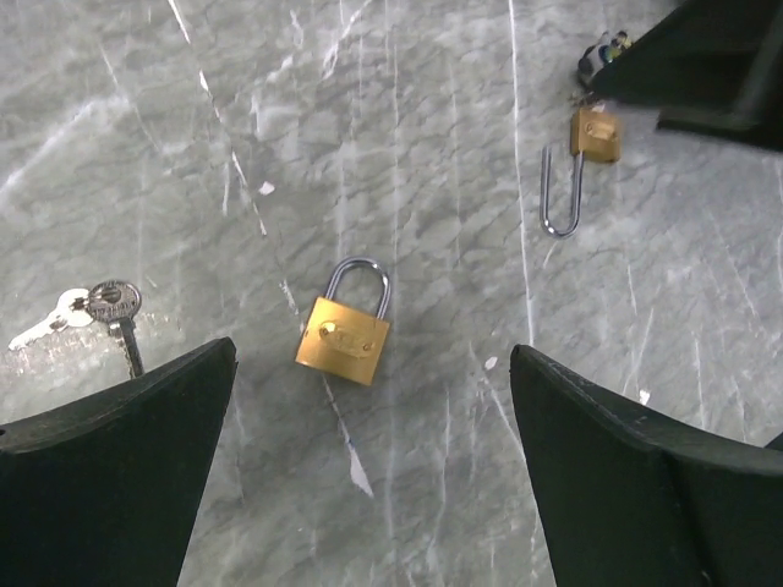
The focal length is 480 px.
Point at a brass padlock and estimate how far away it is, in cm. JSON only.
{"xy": [344, 339], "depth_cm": 21.5}
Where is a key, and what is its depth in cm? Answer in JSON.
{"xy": [113, 300], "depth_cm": 19.7}
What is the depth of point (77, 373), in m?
0.190
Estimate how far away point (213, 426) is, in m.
0.133
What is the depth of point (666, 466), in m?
0.065
